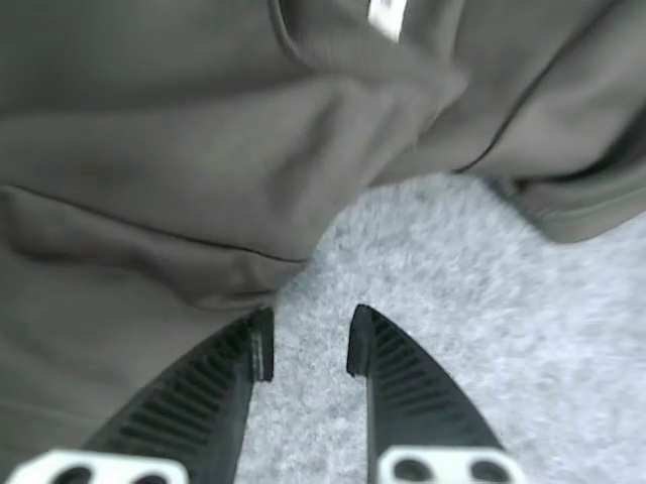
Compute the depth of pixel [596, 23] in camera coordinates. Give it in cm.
13.3 centimetres
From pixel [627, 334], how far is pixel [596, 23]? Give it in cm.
9.6 centimetres
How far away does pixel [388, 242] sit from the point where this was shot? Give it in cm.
15.1 centimetres
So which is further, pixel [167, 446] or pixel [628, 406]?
pixel [628, 406]
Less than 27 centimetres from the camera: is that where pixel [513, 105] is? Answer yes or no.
yes
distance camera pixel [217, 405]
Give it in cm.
9.3 centimetres
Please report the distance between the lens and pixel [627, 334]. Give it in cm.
14.8 centimetres
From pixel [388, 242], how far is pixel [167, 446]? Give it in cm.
9.3 centimetres
